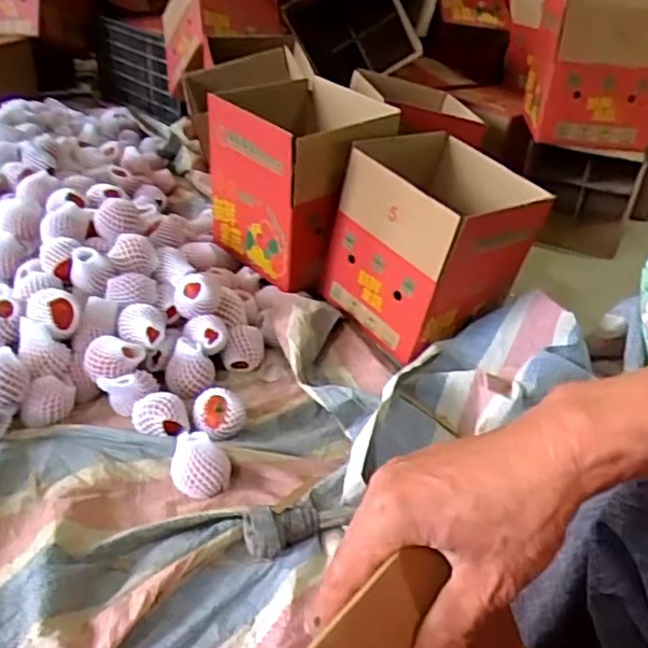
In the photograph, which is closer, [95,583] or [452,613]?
[452,613]

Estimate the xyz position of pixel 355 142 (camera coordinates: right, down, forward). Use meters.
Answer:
(0.056, -0.318, 1.173)

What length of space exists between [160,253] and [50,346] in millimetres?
264

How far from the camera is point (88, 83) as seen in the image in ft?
8.337

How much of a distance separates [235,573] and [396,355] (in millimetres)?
520

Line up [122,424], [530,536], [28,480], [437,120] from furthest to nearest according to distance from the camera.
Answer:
[437,120]
[122,424]
[28,480]
[530,536]

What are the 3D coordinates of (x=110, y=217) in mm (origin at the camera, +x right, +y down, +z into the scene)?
(-378, -188, 1184)

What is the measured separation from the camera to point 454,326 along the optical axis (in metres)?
1.216

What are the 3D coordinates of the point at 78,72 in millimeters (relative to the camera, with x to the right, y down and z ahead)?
(-916, -936, 2489)

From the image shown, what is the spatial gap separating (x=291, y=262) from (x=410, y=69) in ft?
2.950

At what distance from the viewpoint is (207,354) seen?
1092mm

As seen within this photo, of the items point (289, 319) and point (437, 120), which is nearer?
point (289, 319)

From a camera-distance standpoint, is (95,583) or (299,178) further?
(299,178)

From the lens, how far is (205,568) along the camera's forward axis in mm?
815

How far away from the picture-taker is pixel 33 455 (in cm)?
94.2

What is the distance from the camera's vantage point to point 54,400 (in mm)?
1006

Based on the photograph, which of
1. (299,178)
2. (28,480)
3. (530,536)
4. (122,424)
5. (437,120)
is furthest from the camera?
(437,120)

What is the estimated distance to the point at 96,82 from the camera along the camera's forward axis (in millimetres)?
2512

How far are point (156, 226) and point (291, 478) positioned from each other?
57.5 cm

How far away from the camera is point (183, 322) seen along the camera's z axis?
1146 mm

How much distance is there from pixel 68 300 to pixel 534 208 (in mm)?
776

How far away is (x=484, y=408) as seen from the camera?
3.381 ft

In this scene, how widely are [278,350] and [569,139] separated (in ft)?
3.083
